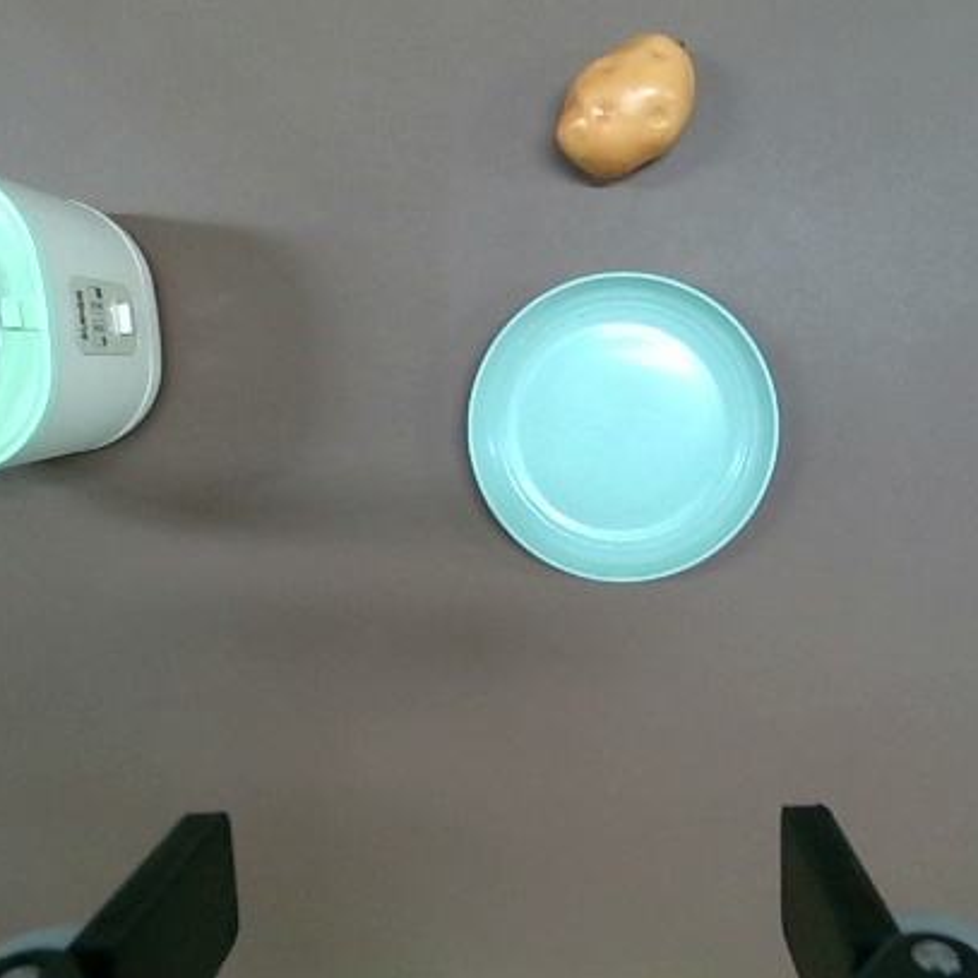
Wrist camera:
Question: Which would be easier to squeeze onto a nearly full shelf, the potato or the plate at (625, 402)?
Answer: the potato

Question: If only a small saucer is free to put one down on, which would fit on it less easily, the plate at (625, 402) or the potato?
Answer: the plate

